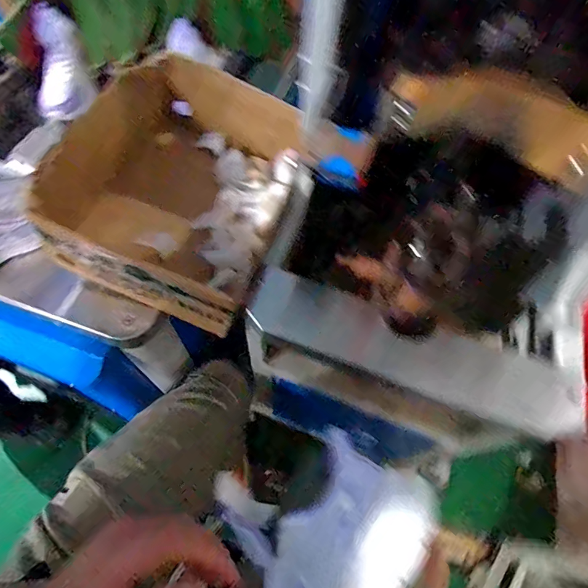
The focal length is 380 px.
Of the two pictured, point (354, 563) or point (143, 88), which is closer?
point (354, 563)

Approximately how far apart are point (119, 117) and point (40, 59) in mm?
500

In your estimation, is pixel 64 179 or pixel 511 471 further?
pixel 511 471

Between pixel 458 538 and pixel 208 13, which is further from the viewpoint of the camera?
pixel 458 538

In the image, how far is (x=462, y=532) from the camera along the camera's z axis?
106.1 cm

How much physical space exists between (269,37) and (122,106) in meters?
0.399

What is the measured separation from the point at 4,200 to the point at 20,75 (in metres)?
0.476

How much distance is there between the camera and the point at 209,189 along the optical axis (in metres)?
0.658

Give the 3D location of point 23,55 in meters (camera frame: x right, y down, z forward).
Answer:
(-0.549, -0.484, 0.739)

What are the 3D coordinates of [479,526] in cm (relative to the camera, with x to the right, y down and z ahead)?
(50.1, 62.8, 108.4)

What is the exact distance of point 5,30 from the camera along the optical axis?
69.8cm

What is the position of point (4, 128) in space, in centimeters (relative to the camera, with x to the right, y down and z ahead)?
(-57.2, -32.6, 72.1)

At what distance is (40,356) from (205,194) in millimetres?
378

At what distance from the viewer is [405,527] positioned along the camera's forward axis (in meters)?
0.295

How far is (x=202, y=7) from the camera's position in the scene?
67.3 centimetres

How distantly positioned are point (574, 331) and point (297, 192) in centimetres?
35.9

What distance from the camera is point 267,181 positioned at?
58.5 centimetres

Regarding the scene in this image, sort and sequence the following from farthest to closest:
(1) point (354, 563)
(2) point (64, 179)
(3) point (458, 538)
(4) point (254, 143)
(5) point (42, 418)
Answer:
(5) point (42, 418) → (3) point (458, 538) → (4) point (254, 143) → (2) point (64, 179) → (1) point (354, 563)

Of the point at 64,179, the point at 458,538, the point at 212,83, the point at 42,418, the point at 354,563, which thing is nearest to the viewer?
the point at 354,563

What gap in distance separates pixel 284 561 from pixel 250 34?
2.729 ft

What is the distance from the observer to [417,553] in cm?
28.6

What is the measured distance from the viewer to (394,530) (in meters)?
0.296

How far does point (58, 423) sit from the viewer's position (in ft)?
3.891
